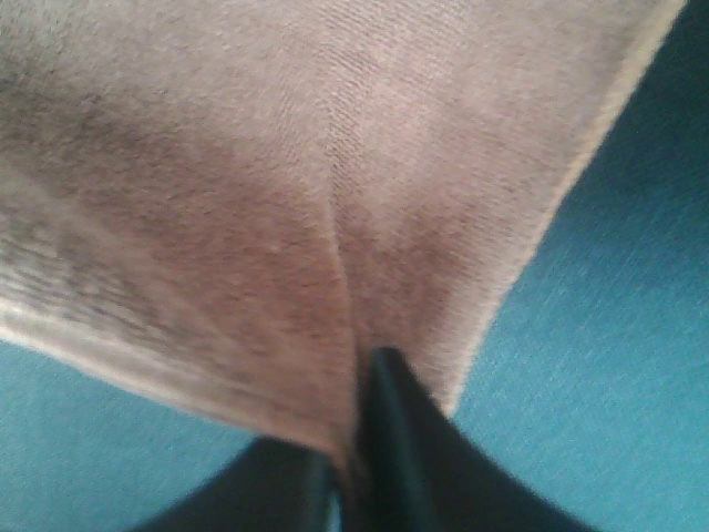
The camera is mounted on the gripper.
Prompt: For this image, determine the depth of the point at <669, 422>. (in inches)
Response: 7.7

Prompt: Who's closer to the camera, the point at <635, 400> or the point at <619, 161>?
Response: point at <619, 161>

Prompt: Length of the straight line joining the point at <669, 422> and the point at <661, 502>, in inches?
Response: 1.5

Prompt: Find the depth of the point at <661, 502>. (in inches)
Response: 8.3

Prompt: distance camera the point at <599, 437>
(in inches)
Response: 8.0

Prompt: The point at <6, 418> and the point at <670, 39>: which of them is farther from the lens?
Response: point at <6, 418>

Prompt: Now find how far the point at <635, 400> is from the point at <619, 161>. (in inches)
Response: 3.5

